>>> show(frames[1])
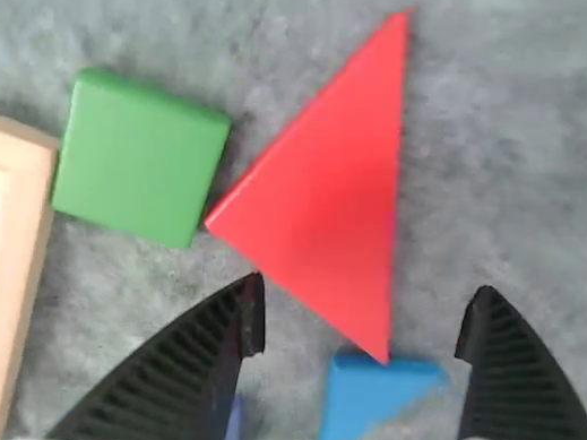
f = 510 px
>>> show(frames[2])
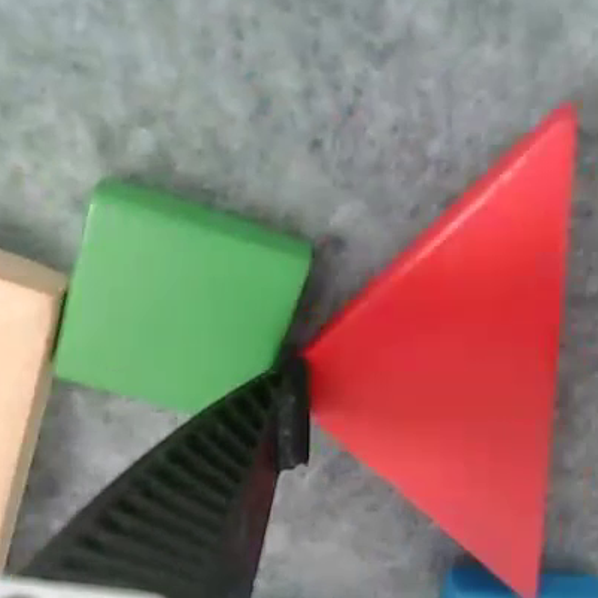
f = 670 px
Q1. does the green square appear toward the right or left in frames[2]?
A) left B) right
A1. A) left

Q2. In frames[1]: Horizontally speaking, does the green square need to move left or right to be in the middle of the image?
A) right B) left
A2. A) right

